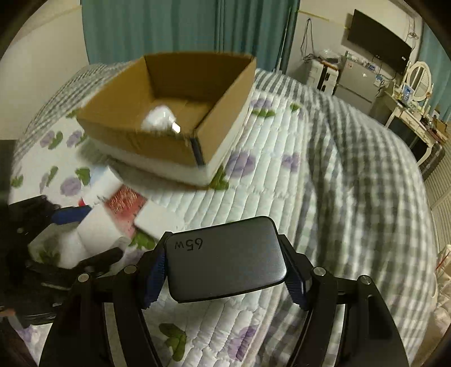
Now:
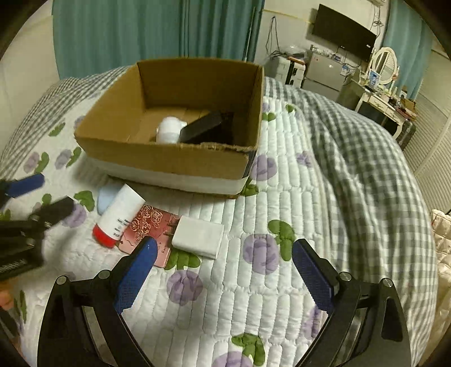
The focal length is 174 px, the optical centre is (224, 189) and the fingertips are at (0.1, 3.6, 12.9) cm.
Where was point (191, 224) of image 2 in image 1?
[152, 209]
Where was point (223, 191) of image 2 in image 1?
[188, 180]
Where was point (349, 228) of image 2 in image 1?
[323, 251]
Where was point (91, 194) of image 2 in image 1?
[89, 171]
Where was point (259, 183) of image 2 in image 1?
[232, 180]
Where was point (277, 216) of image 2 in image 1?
[238, 218]
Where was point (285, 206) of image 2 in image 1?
[251, 209]
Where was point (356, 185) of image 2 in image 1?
[345, 200]
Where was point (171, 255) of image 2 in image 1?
[136, 233]
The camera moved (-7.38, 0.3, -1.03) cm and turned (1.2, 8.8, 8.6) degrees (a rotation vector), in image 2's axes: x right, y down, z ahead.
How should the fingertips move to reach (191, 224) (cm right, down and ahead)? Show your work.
In image 1: (152, 209)
Lens distortion: small
With the camera's turn undone = (152, 209) rotated by (-1.2, -8.8, -8.6) degrees = (123, 228)
Disparity in x = 123 - 191 = -68 px
Pixels from centre = 123 - 224 = -101 px
Depth = (focal length · move right - pixels from centre · move ahead) / disparity = (174 · (-7.38) - (-101) · (-1.03)) / (-68) = (-1284.12 - 104.03) / (-68) = -1388.15 / (-68) = 20.4 cm
Right of the camera = (x - centre x) · depth / focal length = (191 - 224) · 20.4 / 174 = -3.9 cm
Down from the camera = (y - centre y) · depth / focal length = (224 - 189) · 20.4 / 174 = 4.1 cm
From the fingertips = (right, down, depth) - fingertips = (-3.9, 4.1, 20.4) - (0.1, 3.6, 12.9) = (-4.0, 0.5, 7.5) cm
If I closed now, would that point be between the fingertips? no
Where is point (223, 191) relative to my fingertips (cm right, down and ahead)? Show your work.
In image 1: (188, 180)
Lens distortion: small
With the camera's turn undone = (188, 180) rotated by (-1.2, -8.8, -8.6) degrees = (158, 191)
Disparity in x = 158 - 223 = -65 px
Pixels from centre = 158 - 224 = -66 px
Depth = (focal length · move right - pixels from centre · move ahead) / disparity = (174 · (-7.38) - (-66) · (-1.03)) / (-65) = (-1284.12 - 67.98) / (-65) = -1352.1 / (-65) = 20.8 cm
Right of the camera = (x - centre x) · depth / focal length = (223 - 224) · 20.8 / 174 = -0.1 cm
Down from the camera = (y - centre y) · depth / focal length = (191 - 189) · 20.8 / 174 = 0.2 cm
From the fingertips = (right, down, depth) - fingertips = (-0.1, 0.2, 20.8) - (0.1, 3.6, 12.9) = (-0.2, -3.4, 7.9) cm
If I closed now, would that point be between the fingertips? no
